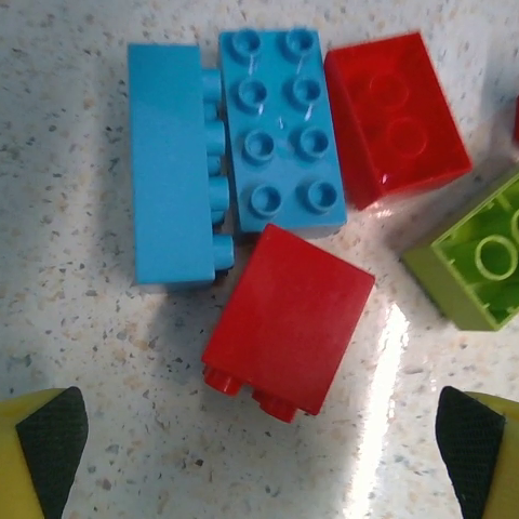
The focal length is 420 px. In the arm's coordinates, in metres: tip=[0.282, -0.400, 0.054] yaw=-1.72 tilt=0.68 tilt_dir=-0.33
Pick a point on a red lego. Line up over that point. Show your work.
Red lego: at (279, 341)
Where the gripper would land: (255, 405)
Error right in the picture ≈ 0.005 m
Error up in the picture ≈ 0.015 m
Picture right, in the arm's axes = (cos(yaw), sin(yaw)) = (cos(-1.72), sin(-1.72)) = (-0.149, -0.989)
Picture up, in the arm's axes = (-sin(yaw), cos(yaw)) = (0.989, -0.149)
Move = error right × picture right + error up × picture up = 0.005 × (-0.149, -0.989) + 0.015 × (0.989, -0.149) = (0.014, -0.007) m
New position = tip + move = (0.282, -0.400) + (0.014, -0.007) = (0.296, -0.407) m
Length of the move = √(0.014² + (-0.007)²) = 0.016 m
Lined up already (within 0.02 m)? 0.016 < 0.02, so yes
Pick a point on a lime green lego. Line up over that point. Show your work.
Lime green lego: at (488, 262)
Where the gripper would land: (255, 405)
Error right in the picture ≈ 0.074 m
Error up in the picture ≈ 0.040 m
Picture right, in the arm's axes = (cos(yaw), sin(yaw)) = (cos(-1.72), sin(-1.72)) = (-0.149, -0.989)
Picture up, in the arm's axes = (-sin(yaw), cos(yaw)) = (0.989, -0.149)
Move = error right × picture right + error up × picture up = 0.074 × (-0.149, -0.989) + 0.040 × (0.989, -0.149) = (0.029, -0.079) m
New position = tip + move = (0.282, -0.400) + (0.029, -0.079) = (0.311, -0.479) m
Length of the move = √(0.029² + (-0.079)²) = 0.084 m
Lined up already (within 0.02 m)? 0.084 ≥ 0.02, so no
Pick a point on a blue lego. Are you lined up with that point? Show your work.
Blue lego: at (177, 130)
Where the gripper would land: (255, 405)
Error right in the picture ≈ -0.021 m
Error up in the picture ≈ 0.069 m
Picture right, in the arm's axes = (cos(yaw), sin(yaw)) = (cos(-1.72), sin(-1.72)) = (-0.149, -0.989)
Picture up, in the arm's axes = (-sin(yaw), cos(yaw)) = (0.989, -0.149)
Move = error right × picture right + error up × picture up = -0.021 × (-0.149, -0.989) + 0.069 × (0.989, -0.149) = (0.071, 0.010) m
New position = tip + move = (0.282, -0.400) + (0.071, 0.010) = (0.353, -0.390) m
Length of the move = √(0.071² + 0.010²) = 0.072 m
Lined up (within 0.02 m)? 0.072 ≥ 0.02, so no
